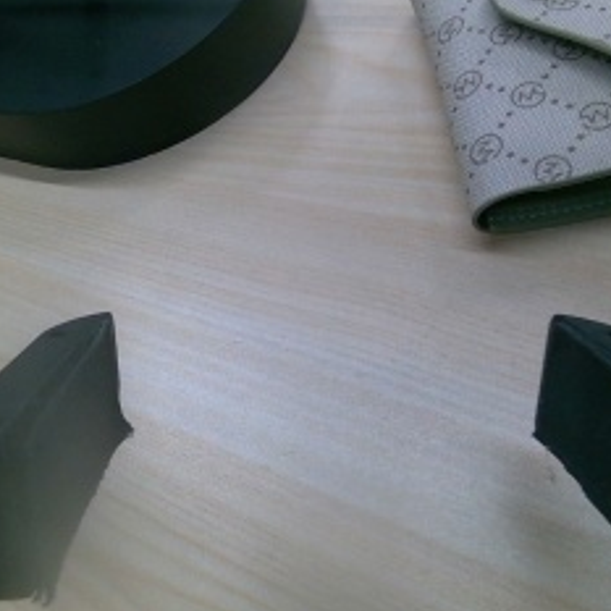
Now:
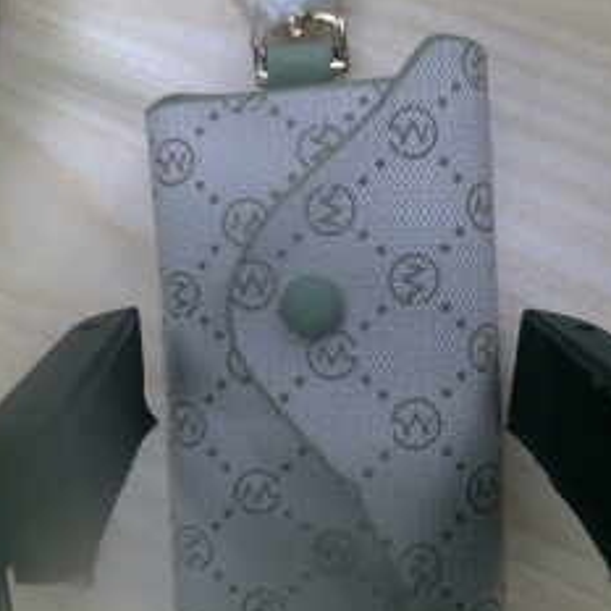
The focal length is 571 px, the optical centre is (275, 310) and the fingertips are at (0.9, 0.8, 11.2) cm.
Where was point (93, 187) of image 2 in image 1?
[369, 56]
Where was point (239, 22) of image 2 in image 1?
out of view
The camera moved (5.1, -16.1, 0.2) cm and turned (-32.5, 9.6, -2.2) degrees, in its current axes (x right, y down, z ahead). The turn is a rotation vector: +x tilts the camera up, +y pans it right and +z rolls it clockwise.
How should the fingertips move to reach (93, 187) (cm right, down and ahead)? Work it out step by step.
Same point in image 1: (369, 56)
Lens distortion: small
Without the rotation = (369, 56) rotated by (32.5, -9.6, 2.2) degrees = (322, -530)
Shift in y = -530 - 187 = -717 px
Pixels from centre = -530 - 310 = -840 px
Depth = (focal length × move down - pixels from centre × move ahead) / shift = (571 × (-16.1) - (-840) × 0.2) / (-717) = (-9193.1 - (-168)) / (-717) = -9025.1 / (-717) = 12.6 cm
Right of the camera = (x - centre x) × depth / focal length = (93 - 275) × 12.6 / 571 = -4.0 cm
Down from the camera = (y - centre y) × depth / focal length = (187 - 310) × 12.6 / 571 = -2.7 cm
Offset = (right, down, depth) - fingertips = (-4.0, -2.7, 12.6) - (0.9, 0.8, 11.2) = (-4.9, -3.5, 1.4) cm
Would closing now pinch that exact spot? no
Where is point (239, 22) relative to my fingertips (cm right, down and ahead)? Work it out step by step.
Same point in image 1: out of view, so can't triangulate
Depth ≈ 11.9 cm
Right of the camera = (x - centre x) × depth / focal length = (239 - 275) × 11.9 / 571 = -0.8 cm
Down from the camera = (y - centre y) × depth / focal length = (22 - 310) × 11.9 / 571 = -6.0 cm
Offset = (right, down, depth) - fingertips = (-0.8, -6.0, 11.9) - (0.9, 0.8, 11.2) = (-1.7, -6.8, 0.7) cm
Would closing now pinch that exact spot? no
